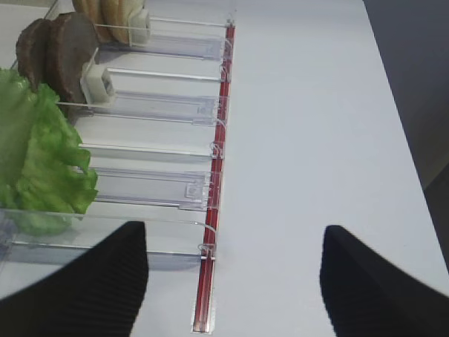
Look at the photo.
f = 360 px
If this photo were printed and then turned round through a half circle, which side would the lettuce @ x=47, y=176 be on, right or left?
right
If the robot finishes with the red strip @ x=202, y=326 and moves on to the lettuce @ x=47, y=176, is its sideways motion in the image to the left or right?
left
